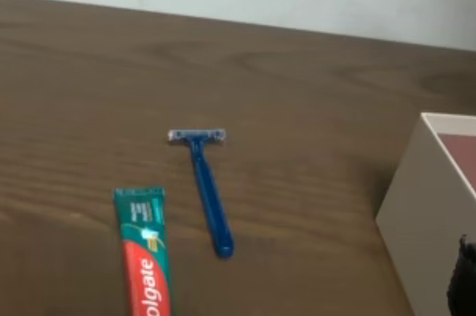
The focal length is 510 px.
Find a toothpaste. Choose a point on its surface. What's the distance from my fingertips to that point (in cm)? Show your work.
Where the fingertips would meet: pixel (194, 275), depth ≈ 9.5 cm
Toothpaste: pixel (138, 202), depth ≈ 32.6 cm
Forward = object depth − fingertip depth = 32.6 − 9.5 = 23.1 cm
Right of the fingertips ≈ -3.8 cm
Down from the fingertips ≈ 3.5 cm
Distance = √(forward² + right² + down²) = √(23.1² + (-3.8)² + 3.5²) = 23.7 cm
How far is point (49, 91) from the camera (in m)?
0.446
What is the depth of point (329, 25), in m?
0.624
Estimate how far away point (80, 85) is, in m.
0.460
